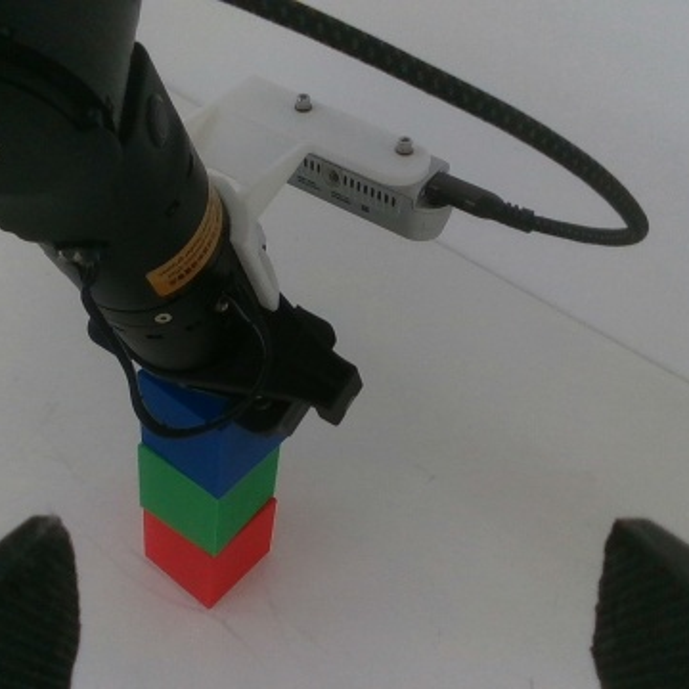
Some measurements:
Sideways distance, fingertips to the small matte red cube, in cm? Maybe 5.6 cm left.
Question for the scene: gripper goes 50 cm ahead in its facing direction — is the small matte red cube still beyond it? no
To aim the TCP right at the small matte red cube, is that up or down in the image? Shift down.
